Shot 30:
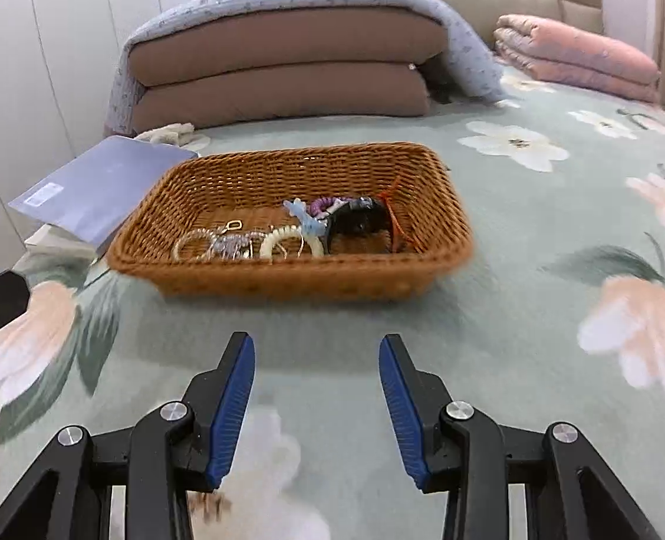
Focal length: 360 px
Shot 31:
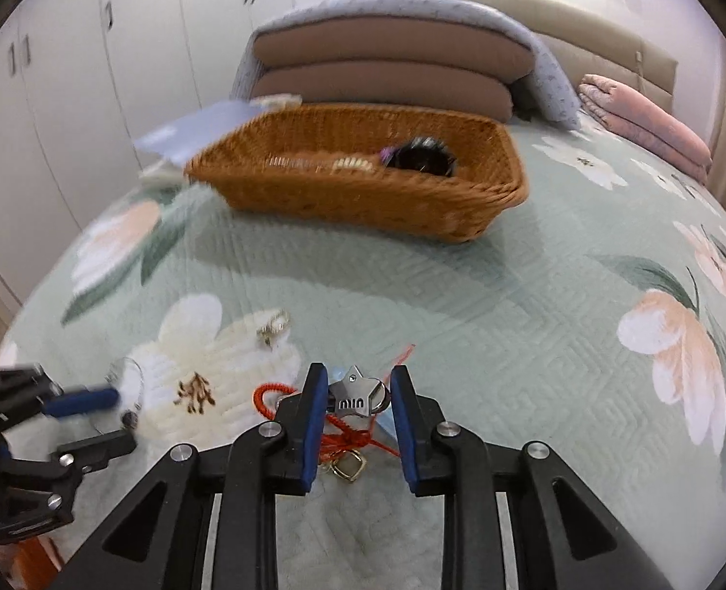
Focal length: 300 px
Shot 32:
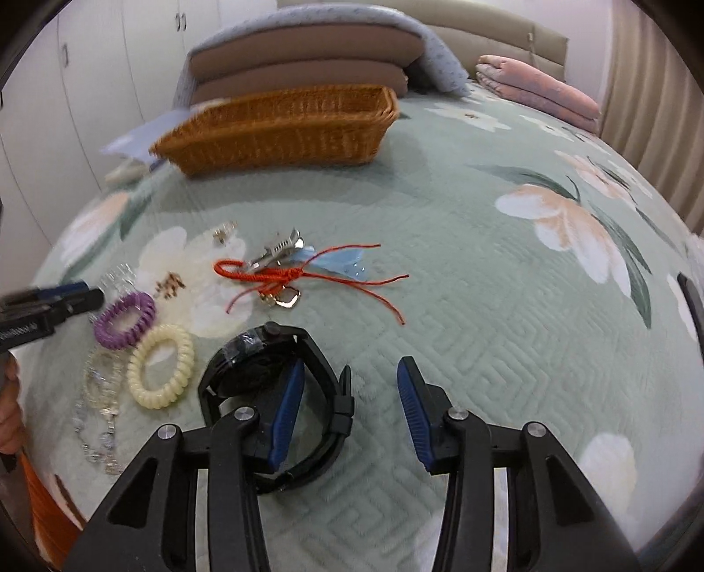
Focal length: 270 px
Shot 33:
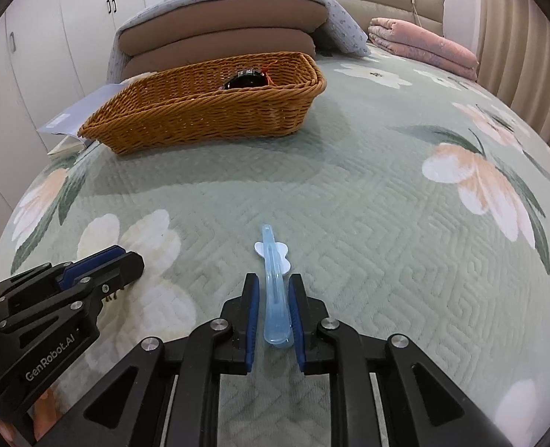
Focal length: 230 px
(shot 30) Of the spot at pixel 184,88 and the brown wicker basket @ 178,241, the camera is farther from the spot at pixel 184,88.
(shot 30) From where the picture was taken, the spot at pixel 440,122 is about 23.7 inches away.
